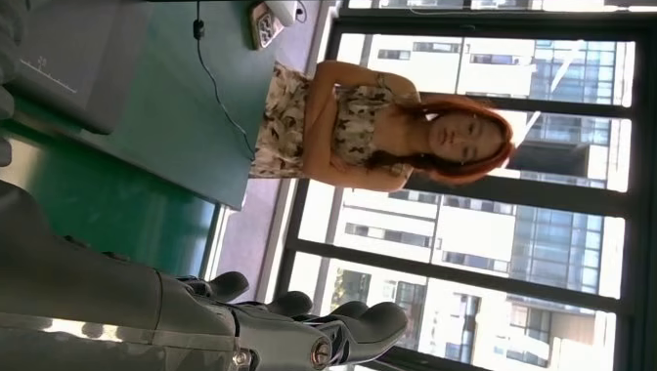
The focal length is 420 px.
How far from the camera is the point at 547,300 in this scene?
7.925 ft

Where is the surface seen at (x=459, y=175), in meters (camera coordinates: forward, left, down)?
(1.076, -0.321, -0.025)

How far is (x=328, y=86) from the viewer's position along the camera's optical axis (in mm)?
1140

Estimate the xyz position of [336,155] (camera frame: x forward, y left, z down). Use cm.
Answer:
(114.8, -2.0, -8.0)

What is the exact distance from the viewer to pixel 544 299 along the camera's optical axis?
95.24 inches

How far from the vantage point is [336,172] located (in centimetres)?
115.3

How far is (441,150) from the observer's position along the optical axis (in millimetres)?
1069

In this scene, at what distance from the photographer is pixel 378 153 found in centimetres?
114.6

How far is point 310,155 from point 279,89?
0.642ft

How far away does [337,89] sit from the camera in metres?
1.148

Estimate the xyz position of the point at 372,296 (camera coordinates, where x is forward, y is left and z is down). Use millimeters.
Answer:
(2687, -276, 704)

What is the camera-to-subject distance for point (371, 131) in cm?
113.2

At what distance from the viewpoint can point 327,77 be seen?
3.745 feet
